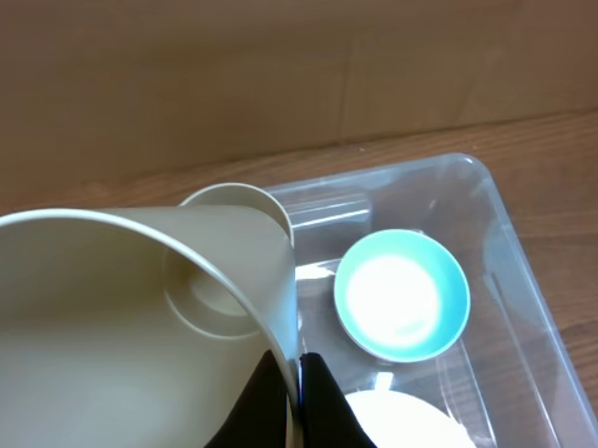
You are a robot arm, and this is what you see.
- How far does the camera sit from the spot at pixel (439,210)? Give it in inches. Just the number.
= 15.7
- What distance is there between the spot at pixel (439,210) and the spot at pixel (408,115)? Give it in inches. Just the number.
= 5.4
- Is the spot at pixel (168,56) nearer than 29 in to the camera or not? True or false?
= True
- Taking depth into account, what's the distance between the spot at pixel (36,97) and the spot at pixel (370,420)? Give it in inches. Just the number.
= 16.5
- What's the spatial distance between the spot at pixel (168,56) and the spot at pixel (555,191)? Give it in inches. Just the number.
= 17.6
